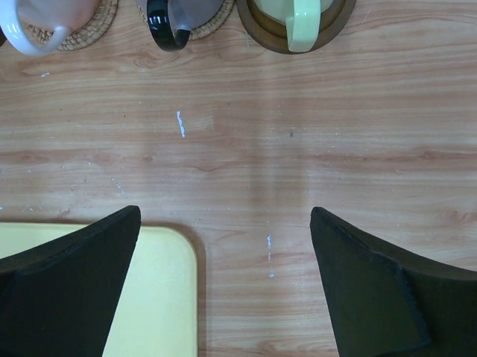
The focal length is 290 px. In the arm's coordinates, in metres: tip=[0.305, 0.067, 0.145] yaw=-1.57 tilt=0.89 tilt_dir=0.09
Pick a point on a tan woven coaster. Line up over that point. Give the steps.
Tan woven coaster: at (100, 22)
Where the gripper would land: (243, 199)
Gap right in the picture ~ -0.143 m
Gap up in the picture ~ 0.176 m
Picture right, in the arm's axes = (cos(yaw), sin(yaw)) = (cos(-1.57), sin(-1.57)) = (0.001, -1.000)
Picture up, in the arm's axes = (-sin(yaw), cos(yaw)) = (1.000, 0.001)
Move = gap right * picture right + gap up * picture up = -0.143 * (0.001, -1.000) + 0.176 * (1.000, 0.001) = (0.176, 0.143) m
New position = tip + move = (0.305, 0.067) + (0.176, 0.143) = (0.481, 0.210) m
Distance to move = sqrt(0.176**2 + 0.143**2) = 0.227 m
Already lined up (within 0.02 m)? 0.227 >= 0.02, so no
